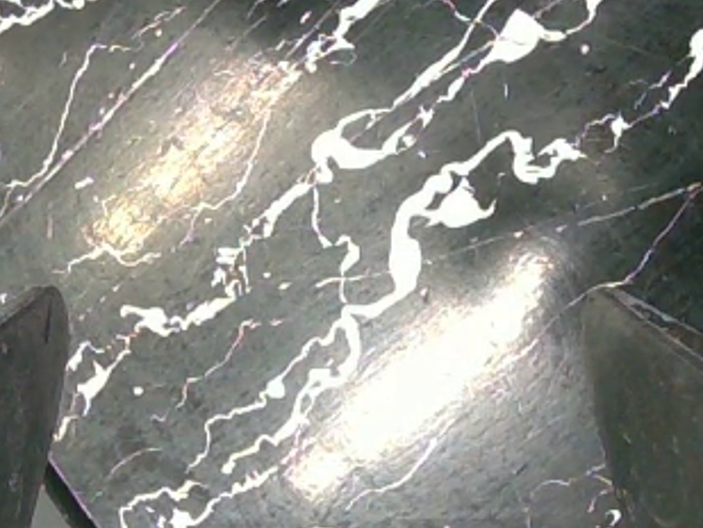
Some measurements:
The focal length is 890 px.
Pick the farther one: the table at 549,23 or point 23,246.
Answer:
point 23,246
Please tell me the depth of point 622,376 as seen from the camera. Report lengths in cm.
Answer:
13.0 centimetres
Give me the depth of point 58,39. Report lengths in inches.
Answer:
14.0 inches
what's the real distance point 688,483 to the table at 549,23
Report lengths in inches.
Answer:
8.7 inches
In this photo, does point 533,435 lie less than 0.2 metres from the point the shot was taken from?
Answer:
no
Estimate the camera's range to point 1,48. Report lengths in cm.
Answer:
36.5 centimetres
